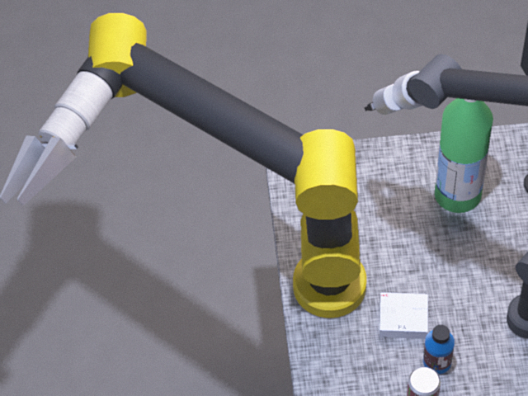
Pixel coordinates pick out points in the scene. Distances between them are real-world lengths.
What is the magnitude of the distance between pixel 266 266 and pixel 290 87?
0.534m

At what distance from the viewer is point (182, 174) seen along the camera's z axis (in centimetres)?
386.7

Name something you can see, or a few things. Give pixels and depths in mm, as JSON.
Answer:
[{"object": "box", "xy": [403, 315], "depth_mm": 2794}]

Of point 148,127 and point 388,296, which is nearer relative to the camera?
point 388,296

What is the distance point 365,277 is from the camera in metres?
2.833

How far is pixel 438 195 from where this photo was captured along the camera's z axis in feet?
9.650

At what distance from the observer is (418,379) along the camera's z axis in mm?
2601

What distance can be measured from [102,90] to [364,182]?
1.847 feet

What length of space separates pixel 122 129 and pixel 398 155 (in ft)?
3.637

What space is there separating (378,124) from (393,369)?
126.9 centimetres

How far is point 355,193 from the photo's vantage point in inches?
99.34

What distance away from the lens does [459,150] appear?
278.8 cm

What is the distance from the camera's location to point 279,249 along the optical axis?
291.0 centimetres

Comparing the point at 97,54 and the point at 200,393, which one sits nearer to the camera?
the point at 97,54

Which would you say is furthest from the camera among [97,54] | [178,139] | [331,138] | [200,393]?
[178,139]

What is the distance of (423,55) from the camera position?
4057 millimetres

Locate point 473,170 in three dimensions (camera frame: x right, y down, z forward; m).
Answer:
(0.372, -0.049, 2.837)

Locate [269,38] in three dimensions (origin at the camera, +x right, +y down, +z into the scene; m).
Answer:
(0.014, -0.411, 4.103)
